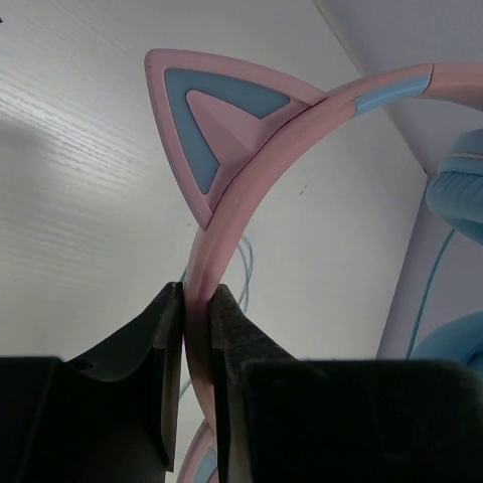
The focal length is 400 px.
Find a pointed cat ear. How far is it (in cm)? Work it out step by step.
Location: (219, 106)
Edges: (147, 54), (255, 153)
Apparent size = √((255 − 147)² + (153 − 54)²) = 147 px
Real size ≈ 4.2 cm
Depth = focal length × real size ÷ apparent size = 400 × 4.2 ÷ 147 = 11.4 cm
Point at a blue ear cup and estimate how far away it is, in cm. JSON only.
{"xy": [481, 190], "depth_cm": 13.2}
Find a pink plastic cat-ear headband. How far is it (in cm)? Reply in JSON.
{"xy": [234, 120], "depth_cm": 11.6}
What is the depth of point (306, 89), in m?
0.12
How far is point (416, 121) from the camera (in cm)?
64.2
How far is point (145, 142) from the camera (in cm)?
30.9
